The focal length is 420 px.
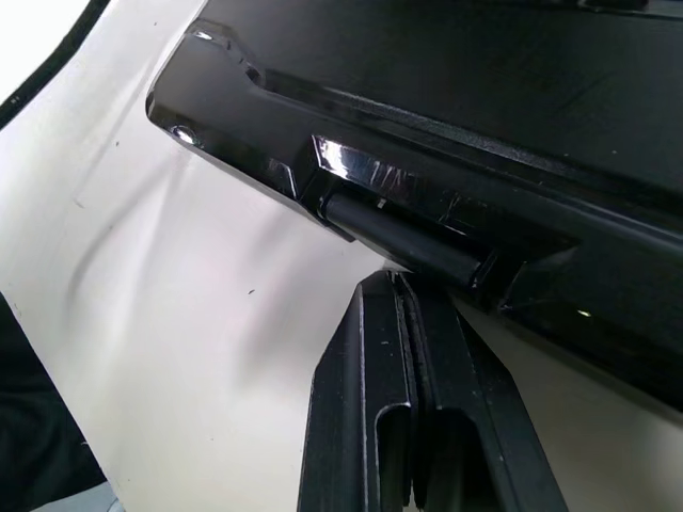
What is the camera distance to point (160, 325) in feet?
0.430

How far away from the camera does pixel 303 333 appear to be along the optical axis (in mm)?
107

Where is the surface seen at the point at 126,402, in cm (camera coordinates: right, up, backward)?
(-6.4, -4.5, -12.8)

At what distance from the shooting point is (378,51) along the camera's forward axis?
0.079 meters

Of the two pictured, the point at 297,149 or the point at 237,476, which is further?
the point at 237,476

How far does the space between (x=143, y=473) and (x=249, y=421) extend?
38 mm

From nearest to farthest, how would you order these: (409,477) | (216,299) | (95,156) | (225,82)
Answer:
(409,477) < (225,82) < (216,299) < (95,156)

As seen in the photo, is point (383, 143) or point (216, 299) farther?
point (216, 299)

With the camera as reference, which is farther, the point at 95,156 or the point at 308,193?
the point at 95,156

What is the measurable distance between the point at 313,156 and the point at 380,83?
0.018 m

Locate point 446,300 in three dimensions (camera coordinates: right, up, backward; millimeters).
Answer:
(19, -8, -71)

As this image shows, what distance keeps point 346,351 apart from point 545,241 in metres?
0.034

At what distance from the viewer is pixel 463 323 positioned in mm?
68

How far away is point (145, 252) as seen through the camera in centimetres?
14.4

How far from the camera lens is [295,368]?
10.6 centimetres

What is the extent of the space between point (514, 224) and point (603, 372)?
1.00 inches

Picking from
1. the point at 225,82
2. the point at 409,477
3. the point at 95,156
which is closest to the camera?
the point at 409,477

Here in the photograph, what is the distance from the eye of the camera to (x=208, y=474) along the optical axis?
4.25 inches

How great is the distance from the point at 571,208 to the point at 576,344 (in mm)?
19

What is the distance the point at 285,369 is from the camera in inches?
4.20

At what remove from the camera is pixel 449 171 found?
0.067 meters

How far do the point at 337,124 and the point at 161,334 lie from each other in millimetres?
89

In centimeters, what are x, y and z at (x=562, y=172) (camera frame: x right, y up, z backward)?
(3.3, 1.2, -6.2)
